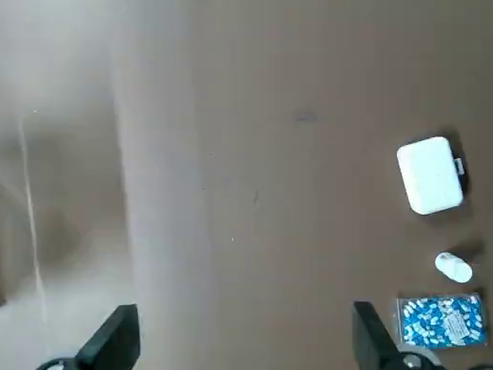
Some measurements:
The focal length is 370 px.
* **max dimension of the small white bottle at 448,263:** 6.1 cm.
